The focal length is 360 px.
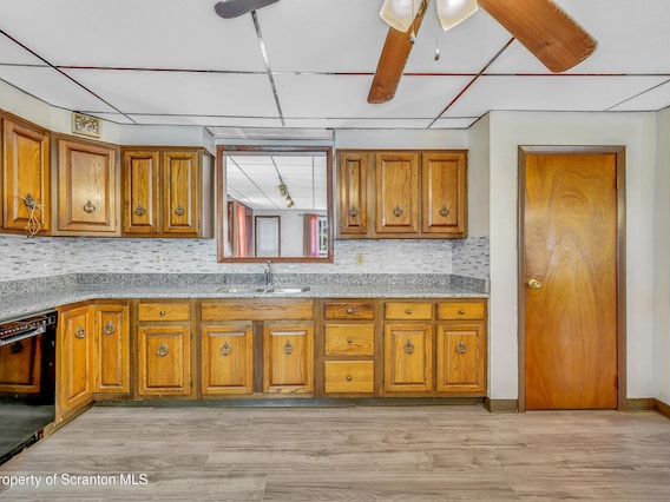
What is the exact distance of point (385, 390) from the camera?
2775 millimetres

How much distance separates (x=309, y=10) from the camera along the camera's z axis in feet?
5.18

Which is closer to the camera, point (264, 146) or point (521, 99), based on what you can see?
point (521, 99)

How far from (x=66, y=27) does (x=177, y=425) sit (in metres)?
2.39

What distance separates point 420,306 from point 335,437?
43.4 inches

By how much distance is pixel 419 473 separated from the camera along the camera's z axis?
200 centimetres

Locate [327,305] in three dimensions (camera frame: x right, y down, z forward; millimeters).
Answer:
(-62, 417, 2768)

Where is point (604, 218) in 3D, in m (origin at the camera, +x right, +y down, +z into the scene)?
(1.99, -0.24, 2.78)

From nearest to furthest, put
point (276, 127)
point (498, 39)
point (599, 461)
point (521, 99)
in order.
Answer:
point (498, 39) < point (599, 461) < point (521, 99) < point (276, 127)

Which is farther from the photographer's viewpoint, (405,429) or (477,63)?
(405,429)

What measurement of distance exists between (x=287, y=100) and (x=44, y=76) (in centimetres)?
148

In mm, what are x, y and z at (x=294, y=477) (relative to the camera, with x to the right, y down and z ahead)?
(-219, 1209, 1933)

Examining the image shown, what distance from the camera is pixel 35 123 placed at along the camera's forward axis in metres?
2.43

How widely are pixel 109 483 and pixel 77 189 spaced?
6.57 feet

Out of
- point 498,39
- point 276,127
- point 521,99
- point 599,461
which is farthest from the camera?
point 276,127

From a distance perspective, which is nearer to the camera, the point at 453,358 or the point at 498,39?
the point at 498,39

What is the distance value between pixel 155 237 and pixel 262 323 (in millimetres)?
1176

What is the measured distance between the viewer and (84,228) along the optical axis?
2678mm

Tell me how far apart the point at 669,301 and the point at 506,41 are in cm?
226

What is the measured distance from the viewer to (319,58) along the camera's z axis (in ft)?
6.48

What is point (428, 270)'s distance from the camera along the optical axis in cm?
336

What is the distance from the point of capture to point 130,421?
2.49 meters

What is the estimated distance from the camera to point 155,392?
267 cm
